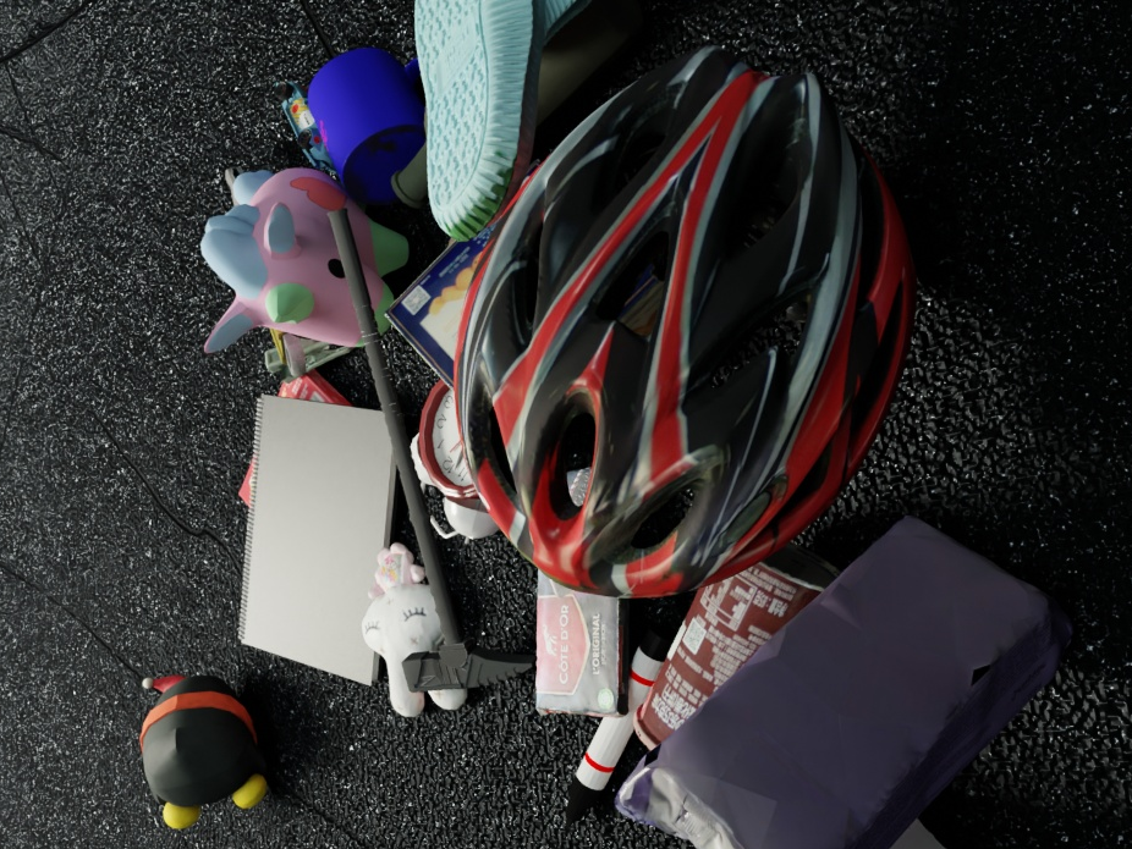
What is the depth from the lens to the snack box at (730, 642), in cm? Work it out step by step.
Edges: (634, 731), (818, 556)
Physical span parallel to the image plane: about 13.4 cm
Span in pixels = sqrt((818 - 634)^2 + (731 - 556)^2) = 254 px
Focal length: about 1120 px
Depth = focal length * physical span / span in pixels = 1120 * 13.4 / 254 = 59.1 cm
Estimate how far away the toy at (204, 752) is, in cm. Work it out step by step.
Edges: (180, 676), (180, 829)
Physical span parallel to the image plane: about 13.1 cm
Span in pixels = 829 - 676 = 153 px
Depth = focal length * physical span / span in pixels = 1120 * 13.1 / 153 = 95.9 cm
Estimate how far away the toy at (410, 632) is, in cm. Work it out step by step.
Edges: (391, 544), (450, 710)
Physical span parallel to the image plane: about 12.7 cm
Span in pixels = sqrt((450 - 391)^2 + (710 - 544)^2) = 176 px
Depth = focal length * physical span / span in pixels = 1120 * 12.7 / 176 = 80.8 cm
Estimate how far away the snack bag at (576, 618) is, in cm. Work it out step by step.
Edges: (581, 469), (581, 715)
Physical span parallel to the image plane: about 15.3 cm
Span in pixels = 715 - 469 = 246 px
Depth = focal length * physical span / span in pixels = 1120 * 15.3 / 246 = 69.7 cm
